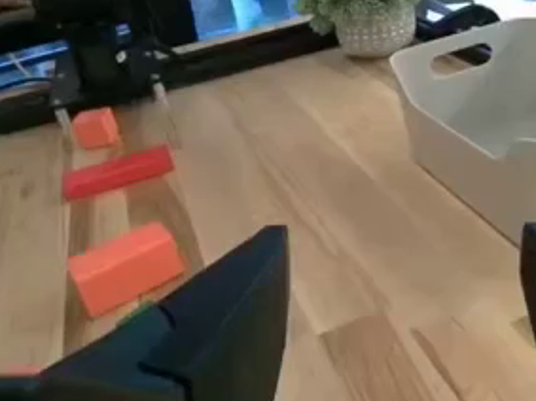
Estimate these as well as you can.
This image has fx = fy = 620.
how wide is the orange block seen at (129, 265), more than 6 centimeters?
no
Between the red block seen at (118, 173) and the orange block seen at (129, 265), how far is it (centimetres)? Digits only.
16.8
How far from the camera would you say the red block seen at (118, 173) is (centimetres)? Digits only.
51.8
